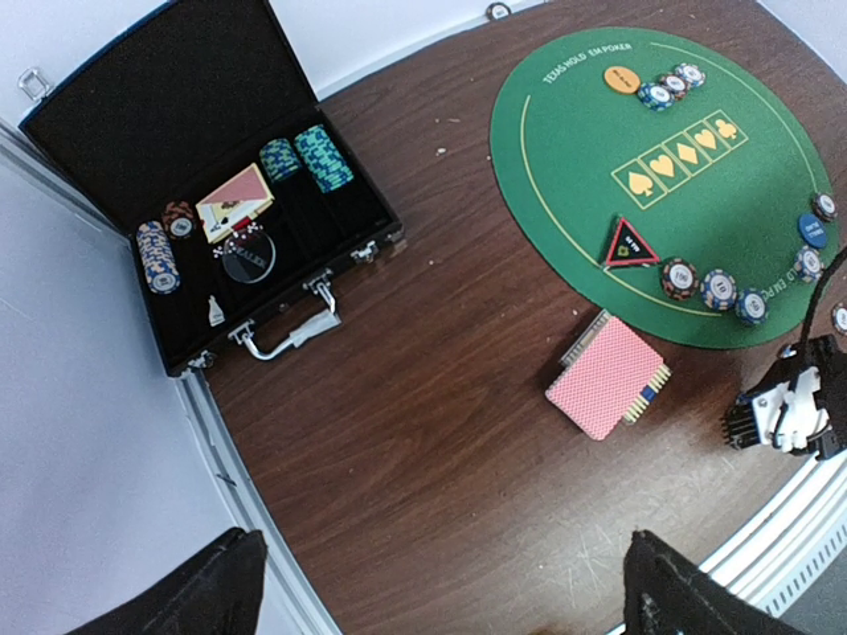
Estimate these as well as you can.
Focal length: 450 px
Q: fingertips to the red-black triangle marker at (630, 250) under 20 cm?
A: no
